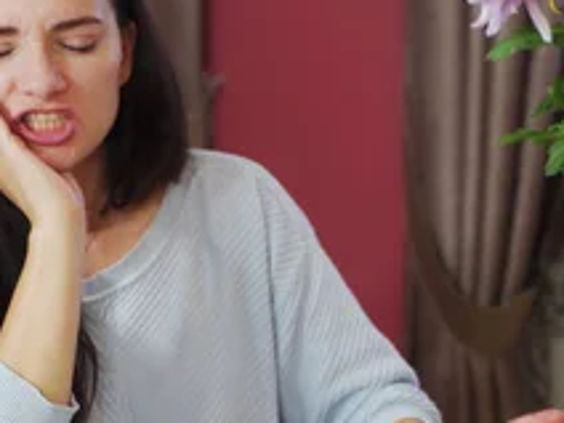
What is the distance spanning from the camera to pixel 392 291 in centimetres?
299

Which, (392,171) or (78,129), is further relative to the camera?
(392,171)

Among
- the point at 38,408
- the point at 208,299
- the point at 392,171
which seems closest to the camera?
the point at 38,408

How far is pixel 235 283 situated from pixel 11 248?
0.25 meters

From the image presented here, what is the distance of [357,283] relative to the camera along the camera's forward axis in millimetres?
3026

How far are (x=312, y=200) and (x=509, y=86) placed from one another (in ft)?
1.74

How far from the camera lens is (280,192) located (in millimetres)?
1931

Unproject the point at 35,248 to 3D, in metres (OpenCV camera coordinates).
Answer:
(-0.24, 0.04, 1.65)

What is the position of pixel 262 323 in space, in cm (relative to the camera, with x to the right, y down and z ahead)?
(-2, 13, 188)

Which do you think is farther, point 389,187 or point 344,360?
point 389,187

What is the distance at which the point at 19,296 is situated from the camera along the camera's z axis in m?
1.62

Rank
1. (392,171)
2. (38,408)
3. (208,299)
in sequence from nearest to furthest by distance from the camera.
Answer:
(38,408), (208,299), (392,171)

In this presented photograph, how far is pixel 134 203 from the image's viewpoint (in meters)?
1.87

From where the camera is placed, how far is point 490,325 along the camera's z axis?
2.76 metres

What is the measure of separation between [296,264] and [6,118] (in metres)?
0.37

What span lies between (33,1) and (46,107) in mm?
110

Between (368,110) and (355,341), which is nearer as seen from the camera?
(355,341)

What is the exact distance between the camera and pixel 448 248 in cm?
279

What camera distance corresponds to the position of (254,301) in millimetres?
1877

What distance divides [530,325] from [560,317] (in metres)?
0.05

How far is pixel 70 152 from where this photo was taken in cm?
177

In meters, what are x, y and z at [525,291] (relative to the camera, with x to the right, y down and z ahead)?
(0.40, 0.13, 2.73)

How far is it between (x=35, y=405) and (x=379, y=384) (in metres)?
0.43
